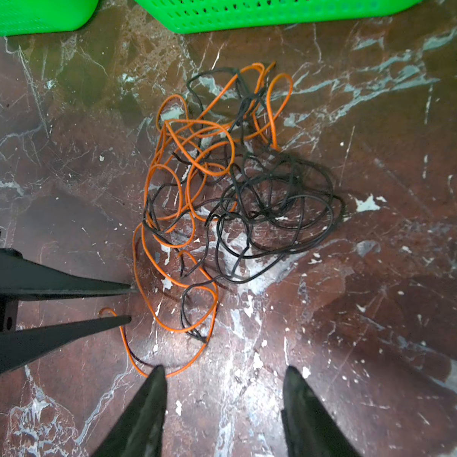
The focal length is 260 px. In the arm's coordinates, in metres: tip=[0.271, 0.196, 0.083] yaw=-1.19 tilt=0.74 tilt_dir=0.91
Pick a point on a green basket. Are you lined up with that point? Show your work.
Green basket: pixel (186, 16)
Where the gripper would land if lowered vertically: (268, 332)
Gap right in the picture ≈ -0.042 m
Gap up in the picture ≈ 0.200 m
Picture right, in the arm's axes = (cos(yaw), sin(yaw)) = (cos(-1.19), sin(-1.19)) = (0.372, -0.928)
Picture up, in the arm's axes = (-sin(yaw), cos(yaw)) = (0.928, 0.372)
Move = gap right · picture right + gap up · picture up = -0.042 · (0.372, -0.928) + 0.200 · (0.928, 0.372) = (0.170, 0.113) m
New position = tip + move = (0.271, 0.196) + (0.170, 0.113) = (0.441, 0.309) m
Distance to move = √(0.170² + 0.113²) = 0.204 m
Lined up (within 0.02 m)? 0.204 ≥ 0.02, so no
